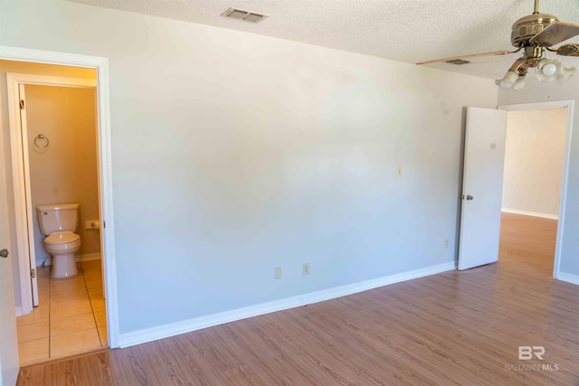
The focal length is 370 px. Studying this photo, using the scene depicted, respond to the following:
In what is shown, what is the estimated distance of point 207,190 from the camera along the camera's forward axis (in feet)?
9.98

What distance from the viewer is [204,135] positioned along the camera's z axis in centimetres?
299

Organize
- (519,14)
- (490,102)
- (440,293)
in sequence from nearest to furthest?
(519,14) < (440,293) < (490,102)

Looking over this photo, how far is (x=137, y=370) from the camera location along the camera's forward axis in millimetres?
2549

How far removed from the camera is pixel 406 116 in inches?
163

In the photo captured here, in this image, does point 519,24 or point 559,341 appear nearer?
point 519,24

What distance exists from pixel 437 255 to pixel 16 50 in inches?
180

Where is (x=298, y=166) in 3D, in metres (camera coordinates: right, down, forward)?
(0.09, -0.24, 3.47)

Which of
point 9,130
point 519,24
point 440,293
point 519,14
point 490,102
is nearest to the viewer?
point 519,24

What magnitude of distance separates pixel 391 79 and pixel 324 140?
1.10 metres

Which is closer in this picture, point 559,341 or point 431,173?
point 559,341

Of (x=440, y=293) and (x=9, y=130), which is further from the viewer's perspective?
(x=440, y=293)

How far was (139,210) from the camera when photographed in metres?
2.80

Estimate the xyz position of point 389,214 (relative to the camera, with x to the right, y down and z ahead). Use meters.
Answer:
(1.11, 0.24, 4.15)

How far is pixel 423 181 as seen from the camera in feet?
14.5

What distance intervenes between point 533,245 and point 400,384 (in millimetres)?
4819

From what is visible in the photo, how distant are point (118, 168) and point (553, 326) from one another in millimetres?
3802

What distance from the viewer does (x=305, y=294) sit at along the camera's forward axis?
3650 millimetres

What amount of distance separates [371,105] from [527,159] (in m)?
6.60

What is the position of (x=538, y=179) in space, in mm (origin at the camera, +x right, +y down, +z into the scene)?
(5598, -305, 8375)

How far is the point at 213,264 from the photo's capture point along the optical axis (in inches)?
124

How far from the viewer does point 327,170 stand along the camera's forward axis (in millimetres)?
3654

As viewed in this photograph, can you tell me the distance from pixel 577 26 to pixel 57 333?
13.2ft
